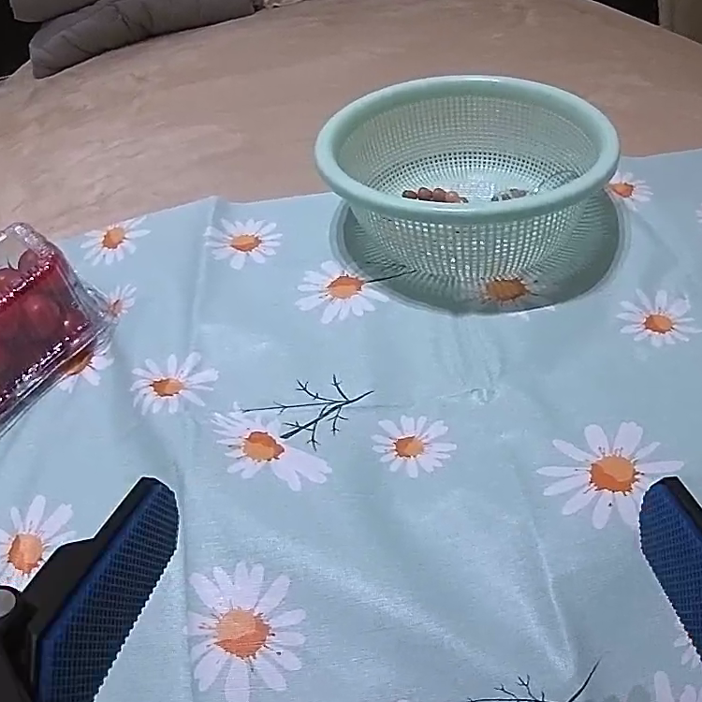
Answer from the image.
the basket at 519,149 camera distance = 466mm
the basket at 519,149 real width = 173mm
